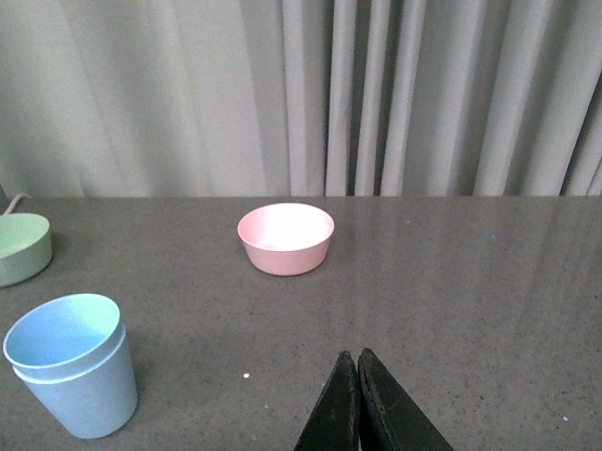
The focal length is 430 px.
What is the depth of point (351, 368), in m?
0.090
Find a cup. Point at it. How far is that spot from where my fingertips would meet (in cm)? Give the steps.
Where the fingertips would meet: pixel (354, 361), depth ≈ 10.0 cm
Cup: pixel (66, 348), depth ≈ 34.7 cm
Ahead = object depth - fingertip depth = 34.7 - 10.0 = 24.7 cm
Right of the fingertips ≈ -21.4 cm
Down from the fingertips ≈ 4.6 cm
Straight-line distance = √(ahead² + right² + down²) = √(24.7² + (-21.4)² + 4.6²) = 33.0 cm
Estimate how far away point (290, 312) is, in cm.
47.2
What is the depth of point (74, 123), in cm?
66.9
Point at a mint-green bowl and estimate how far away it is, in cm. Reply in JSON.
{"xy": [7, 267], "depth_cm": 49.7}
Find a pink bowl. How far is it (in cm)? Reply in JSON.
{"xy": [284, 237], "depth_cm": 59.6}
